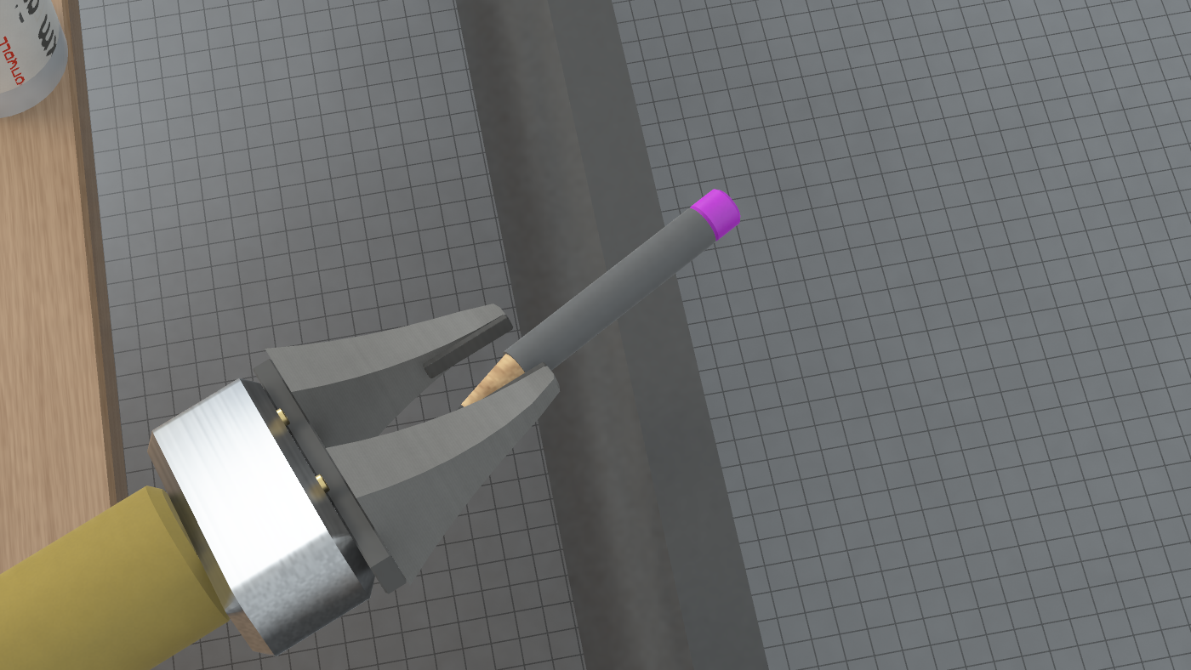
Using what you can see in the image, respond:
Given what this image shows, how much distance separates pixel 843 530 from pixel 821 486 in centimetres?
3.2

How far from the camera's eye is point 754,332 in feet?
4.793

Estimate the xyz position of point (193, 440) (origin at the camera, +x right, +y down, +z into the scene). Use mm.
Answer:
(-107, 28, 604)

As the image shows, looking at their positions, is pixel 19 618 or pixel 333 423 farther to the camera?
pixel 333 423

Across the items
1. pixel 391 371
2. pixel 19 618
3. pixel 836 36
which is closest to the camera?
pixel 19 618

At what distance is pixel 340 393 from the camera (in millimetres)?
603

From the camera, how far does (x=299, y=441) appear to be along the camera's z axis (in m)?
0.599

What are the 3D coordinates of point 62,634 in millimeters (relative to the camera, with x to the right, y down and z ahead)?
(-133, 75, 565)

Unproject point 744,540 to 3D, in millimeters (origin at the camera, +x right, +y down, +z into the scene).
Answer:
(92, 127, 1394)

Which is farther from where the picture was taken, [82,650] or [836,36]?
[836,36]

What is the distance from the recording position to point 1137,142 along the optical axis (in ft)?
4.993

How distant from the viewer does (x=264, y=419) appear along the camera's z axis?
600mm

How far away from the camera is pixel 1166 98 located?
153.8 centimetres

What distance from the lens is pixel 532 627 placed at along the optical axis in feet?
4.497

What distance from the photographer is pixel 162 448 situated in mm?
606

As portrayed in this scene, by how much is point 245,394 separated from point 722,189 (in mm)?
925

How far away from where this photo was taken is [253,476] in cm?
58.3

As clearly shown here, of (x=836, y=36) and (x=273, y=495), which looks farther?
(x=836, y=36)

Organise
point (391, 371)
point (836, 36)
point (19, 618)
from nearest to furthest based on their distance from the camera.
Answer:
point (19, 618), point (391, 371), point (836, 36)

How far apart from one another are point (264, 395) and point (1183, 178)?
1.024 metres

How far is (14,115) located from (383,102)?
0.730 meters

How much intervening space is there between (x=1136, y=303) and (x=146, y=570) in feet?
3.323

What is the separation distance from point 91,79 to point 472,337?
40.12 inches
